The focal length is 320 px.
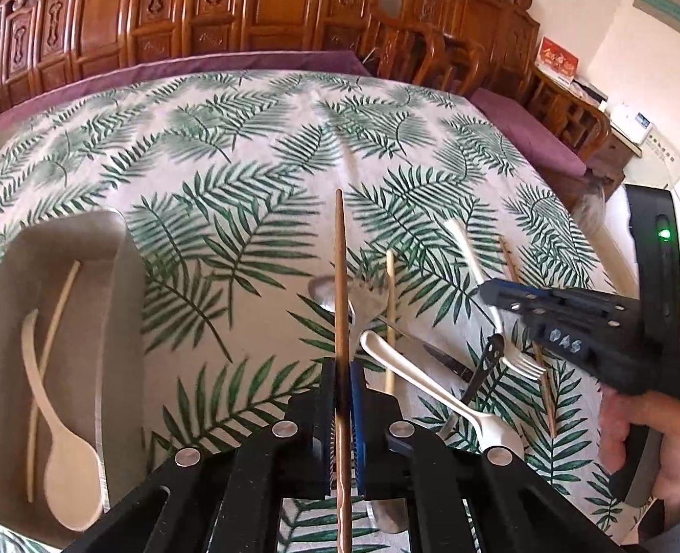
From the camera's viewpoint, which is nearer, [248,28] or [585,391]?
[585,391]

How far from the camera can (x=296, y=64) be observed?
0.81 metres

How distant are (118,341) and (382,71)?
3.232 feet

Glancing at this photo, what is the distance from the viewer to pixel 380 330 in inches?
8.49

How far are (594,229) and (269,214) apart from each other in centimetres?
181.1

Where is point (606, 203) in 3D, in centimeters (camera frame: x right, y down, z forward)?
(144.4, -41.6, 121.5)

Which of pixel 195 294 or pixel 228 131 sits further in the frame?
pixel 228 131

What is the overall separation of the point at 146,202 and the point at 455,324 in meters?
0.29

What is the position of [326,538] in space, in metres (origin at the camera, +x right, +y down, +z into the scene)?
(-0.008, 0.145, 0.130)

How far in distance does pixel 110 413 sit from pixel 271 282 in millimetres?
141

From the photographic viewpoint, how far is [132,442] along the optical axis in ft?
0.41

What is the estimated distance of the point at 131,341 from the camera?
0.516 ft

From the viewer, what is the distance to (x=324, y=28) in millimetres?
884

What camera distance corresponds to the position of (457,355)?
0.21m

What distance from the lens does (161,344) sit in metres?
0.18

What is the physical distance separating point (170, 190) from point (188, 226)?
5.8 cm

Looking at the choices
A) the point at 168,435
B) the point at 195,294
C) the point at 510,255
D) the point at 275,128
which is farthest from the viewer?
the point at 275,128

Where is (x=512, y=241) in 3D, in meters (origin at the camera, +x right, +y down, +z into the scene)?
(0.190, -0.040, 0.308)

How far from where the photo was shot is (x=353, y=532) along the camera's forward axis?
0.440 feet

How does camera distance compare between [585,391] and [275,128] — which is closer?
[585,391]

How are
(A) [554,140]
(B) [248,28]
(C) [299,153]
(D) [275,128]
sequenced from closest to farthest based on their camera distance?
(C) [299,153], (D) [275,128], (B) [248,28], (A) [554,140]

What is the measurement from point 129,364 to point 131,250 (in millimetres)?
73

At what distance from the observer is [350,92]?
460 millimetres
